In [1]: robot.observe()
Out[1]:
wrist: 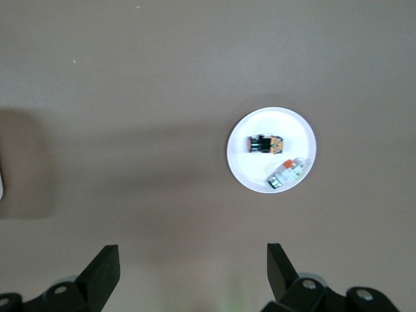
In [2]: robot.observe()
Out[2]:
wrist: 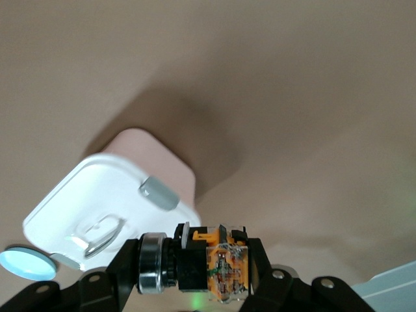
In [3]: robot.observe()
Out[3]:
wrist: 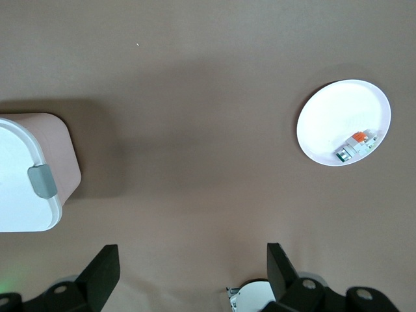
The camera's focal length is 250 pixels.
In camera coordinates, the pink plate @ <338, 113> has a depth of 52 cm.
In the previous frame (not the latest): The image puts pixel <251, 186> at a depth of 57 cm.
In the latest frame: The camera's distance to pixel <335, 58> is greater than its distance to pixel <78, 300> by 39 cm.
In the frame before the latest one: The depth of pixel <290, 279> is 11 cm.
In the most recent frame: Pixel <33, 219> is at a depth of 49 cm.
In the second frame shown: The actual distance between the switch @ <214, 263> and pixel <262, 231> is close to 56 cm.
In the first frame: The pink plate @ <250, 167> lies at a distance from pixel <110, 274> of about 44 cm.
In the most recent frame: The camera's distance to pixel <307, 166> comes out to 58 cm.
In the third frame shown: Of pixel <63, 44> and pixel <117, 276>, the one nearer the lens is pixel <117, 276>.
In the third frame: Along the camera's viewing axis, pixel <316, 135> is 54 cm out.
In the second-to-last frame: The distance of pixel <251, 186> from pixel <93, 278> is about 49 cm.
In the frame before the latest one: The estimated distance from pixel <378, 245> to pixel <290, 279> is 71 cm.
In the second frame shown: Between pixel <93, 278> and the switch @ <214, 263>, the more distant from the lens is the switch @ <214, 263>.
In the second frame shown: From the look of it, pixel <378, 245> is 66 cm from the camera.
